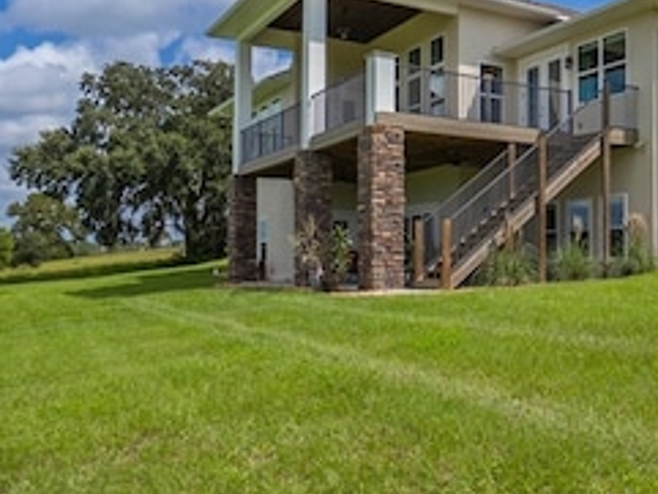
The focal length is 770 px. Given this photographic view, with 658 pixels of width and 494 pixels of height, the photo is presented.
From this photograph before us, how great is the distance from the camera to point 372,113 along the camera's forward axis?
49.4 ft

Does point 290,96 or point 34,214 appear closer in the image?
point 290,96

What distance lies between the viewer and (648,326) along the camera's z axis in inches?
294

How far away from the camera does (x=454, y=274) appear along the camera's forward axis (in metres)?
14.1

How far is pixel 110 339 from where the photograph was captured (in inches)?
410

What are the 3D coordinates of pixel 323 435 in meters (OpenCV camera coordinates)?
(0.01, 1.24, 5.18)

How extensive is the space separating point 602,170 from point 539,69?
356cm

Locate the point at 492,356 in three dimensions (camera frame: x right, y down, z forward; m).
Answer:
(1.52, 1.01, 6.91)

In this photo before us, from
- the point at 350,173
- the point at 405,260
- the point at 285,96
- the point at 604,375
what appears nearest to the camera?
the point at 604,375

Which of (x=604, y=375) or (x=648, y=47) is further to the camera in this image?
(x=648, y=47)

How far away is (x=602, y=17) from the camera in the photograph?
592 inches

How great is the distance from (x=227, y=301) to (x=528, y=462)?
1050 centimetres

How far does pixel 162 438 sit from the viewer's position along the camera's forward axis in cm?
556

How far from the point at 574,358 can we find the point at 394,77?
9944mm

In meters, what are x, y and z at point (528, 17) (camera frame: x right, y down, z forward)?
(4.91, -5.63, 18.28)

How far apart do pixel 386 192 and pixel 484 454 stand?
1075cm

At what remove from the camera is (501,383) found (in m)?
5.98

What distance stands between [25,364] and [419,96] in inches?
485

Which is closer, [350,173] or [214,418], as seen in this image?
[214,418]

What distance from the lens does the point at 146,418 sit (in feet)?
19.9

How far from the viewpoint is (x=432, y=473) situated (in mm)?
4276

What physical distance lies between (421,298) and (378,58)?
5.56m

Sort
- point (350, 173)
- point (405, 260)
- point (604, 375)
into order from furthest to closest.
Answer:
point (350, 173), point (405, 260), point (604, 375)
